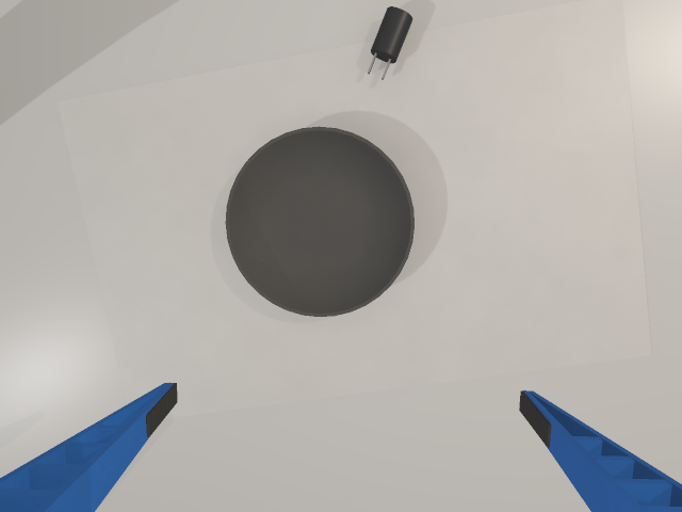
Q: Exercise: find the lateral displacement from the fingertips to the plug.
A: 1.3 inches right
Q: Relative to my fingertips, how far to the side is the bowl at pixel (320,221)?
A: 1.1 inches left
Q: Which of the spot at pixel (526,30) and the spot at pixel (442,152) sits nearer to my fingertips?
A: the spot at pixel (442,152)
